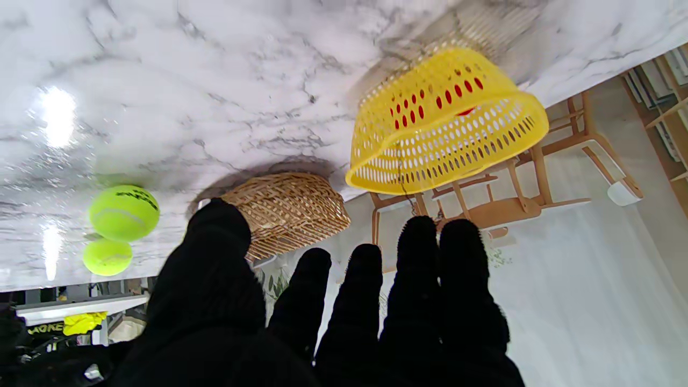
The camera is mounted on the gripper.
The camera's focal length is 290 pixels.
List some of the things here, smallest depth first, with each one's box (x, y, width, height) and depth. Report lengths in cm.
- yellow plastic basket: [346, 44, 203, 151], 19.4 cm
- tennis ball: [89, 185, 71, 57], 30.7 cm
- brown wicker basket: [221, 173, 129, 88], 36.1 cm
- tennis ball: [83, 239, 50, 37], 45.8 cm
- wooden chair: [517, 91, 127, 108], 62.6 cm
- green plant: [486, 248, 26, 20], 65.2 cm
- wooden chair: [433, 145, 157, 85], 67.9 cm
- wooden chair: [432, 158, 86, 52], 70.2 cm
- wooden chair: [369, 192, 59, 53], 85.3 cm
- green plant: [260, 269, 30, 32], 107.0 cm

